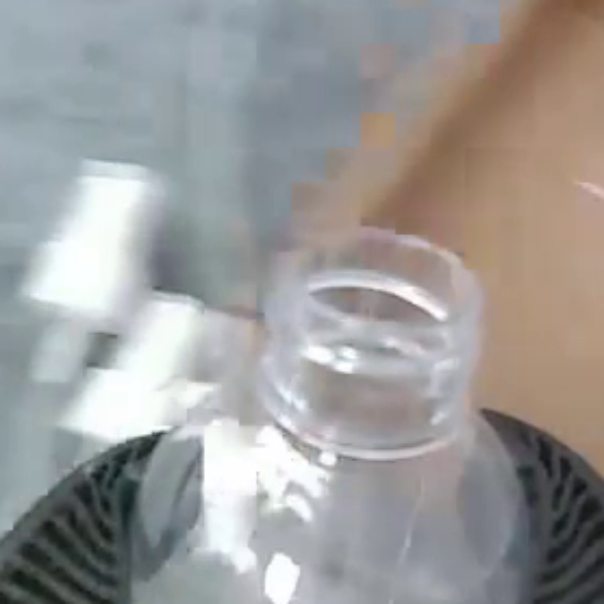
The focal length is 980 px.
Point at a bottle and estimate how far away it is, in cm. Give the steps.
Pixel: (400, 531)
Edge pixels: (131, 518), (524, 518)
Apparent span = 524 − 131 = 393 px
True span ≈ 4.4 cm
Distance = focal length × true span ÷ apparent span = 980 × 4.4 ÷ 393 = 11.0 cm
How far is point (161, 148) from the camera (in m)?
0.322
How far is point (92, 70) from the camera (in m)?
0.325
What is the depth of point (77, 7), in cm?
33.1
